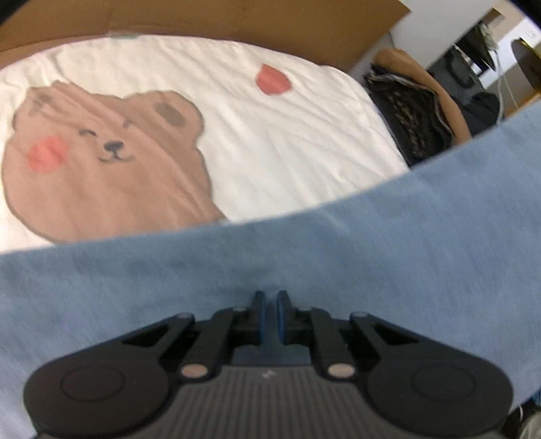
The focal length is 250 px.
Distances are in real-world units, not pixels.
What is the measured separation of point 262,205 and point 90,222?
11.7 centimetres

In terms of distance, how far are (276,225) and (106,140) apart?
5.44 inches

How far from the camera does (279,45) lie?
12.47 inches

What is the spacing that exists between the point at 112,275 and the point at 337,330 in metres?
0.111

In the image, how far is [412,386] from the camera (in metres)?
0.044

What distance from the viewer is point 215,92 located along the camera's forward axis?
0.209 metres

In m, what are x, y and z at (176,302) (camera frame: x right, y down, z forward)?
(-0.049, 0.038, 0.119)

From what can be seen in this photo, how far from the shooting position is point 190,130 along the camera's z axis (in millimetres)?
176

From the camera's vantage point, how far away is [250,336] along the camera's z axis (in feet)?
0.287

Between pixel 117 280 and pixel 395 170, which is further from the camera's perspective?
pixel 395 170

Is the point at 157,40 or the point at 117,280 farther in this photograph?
the point at 157,40

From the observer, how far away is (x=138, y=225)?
0.424ft

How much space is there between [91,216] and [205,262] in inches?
2.98

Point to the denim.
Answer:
[372,253]

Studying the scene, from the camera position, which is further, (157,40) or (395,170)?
(395,170)

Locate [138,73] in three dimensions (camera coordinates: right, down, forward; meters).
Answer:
(-0.127, -0.153, 0.178)

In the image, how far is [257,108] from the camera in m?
0.225

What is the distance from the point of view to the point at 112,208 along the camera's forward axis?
126mm
